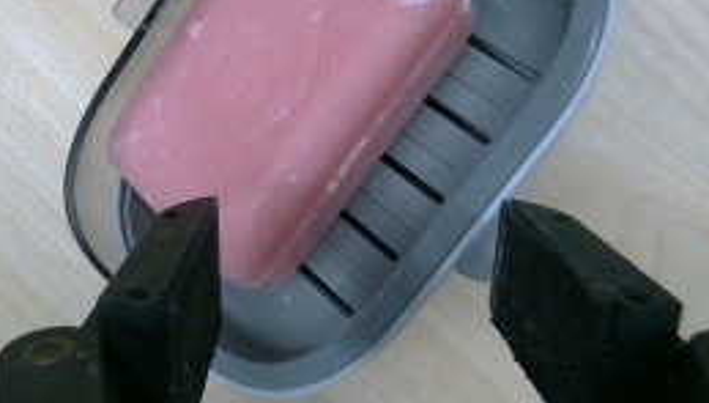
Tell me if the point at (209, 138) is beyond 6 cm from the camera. Yes.
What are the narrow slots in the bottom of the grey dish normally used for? They let water drain away.
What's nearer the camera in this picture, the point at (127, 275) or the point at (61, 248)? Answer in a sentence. The point at (127, 275) sits closer.
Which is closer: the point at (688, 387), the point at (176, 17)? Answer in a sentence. The point at (688, 387) is closer to the camera.
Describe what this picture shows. A pink bar of soap rests in a grey slotted dish on a light wood-grain surface, with two dark gripper fingers at the bottom of the view.
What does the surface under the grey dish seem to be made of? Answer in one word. Wood
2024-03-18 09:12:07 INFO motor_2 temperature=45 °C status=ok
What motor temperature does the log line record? The log line records a motor temperature of 45 °C.
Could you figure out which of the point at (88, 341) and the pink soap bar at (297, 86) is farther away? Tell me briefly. Looks like the pink soap bar at (297, 86).
